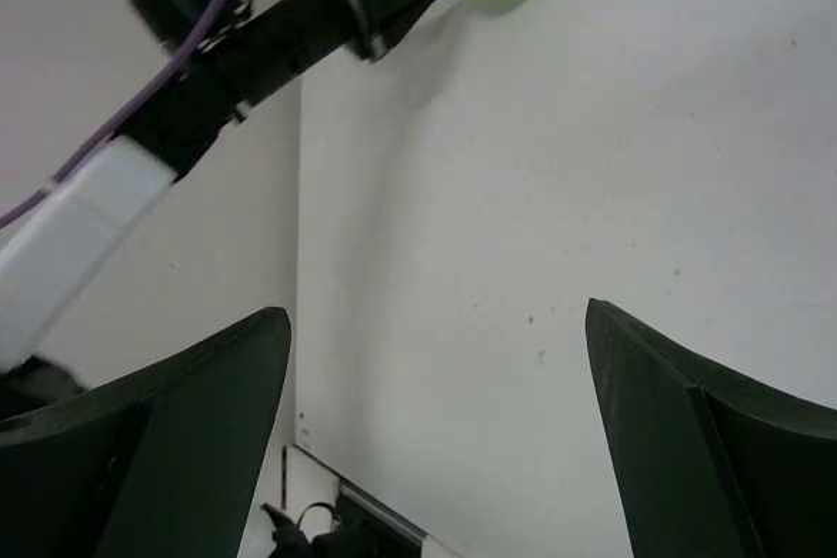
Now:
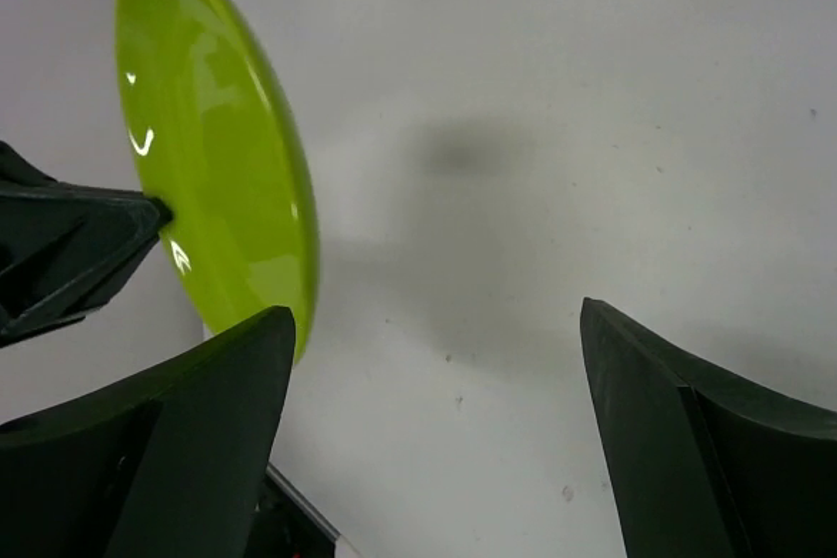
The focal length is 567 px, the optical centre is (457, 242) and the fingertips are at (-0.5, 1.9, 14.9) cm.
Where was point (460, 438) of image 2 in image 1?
[542, 390]
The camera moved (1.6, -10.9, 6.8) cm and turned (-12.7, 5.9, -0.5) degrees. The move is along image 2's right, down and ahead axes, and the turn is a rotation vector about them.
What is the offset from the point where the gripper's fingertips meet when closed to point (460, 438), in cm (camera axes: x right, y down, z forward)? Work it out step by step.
Match in image 1: (542, 390)
Lens distortion: small
Without the rotation = (542, 390) rotated by (12.7, -5.9, 0.5) degrees = (480, 261)
Parallax in y = 261 − 438 = -177 px
Pixels from centre = 261 − 242 = 19 px
Depth = (focal length × move down − pixels from centre × move ahead) ÷ parallax = (567 × (-10.9) − 19 × 6.8) ÷ (-177) = (-6180.3 − 129.2) ÷ (-177) = -6309.5 ÷ (-177) = 35.6 cm
Right of the camera = (x − centre x) × depth ÷ focal length = (460 − 457) × 35.6 ÷ 567 = 0.2 cm
Down from the camera = (y − centre y) × depth ÷ focal length = (438 − 242) × 35.6 ÷ 567 = 12.3 cm
From the fingertips = (right, down, depth) − fingertips = (0.2, 12.3, 35.6) − (-0.5, 1.9, 14.9) = (0.7, 10.4, 20.7) cm
Between the fingers? no
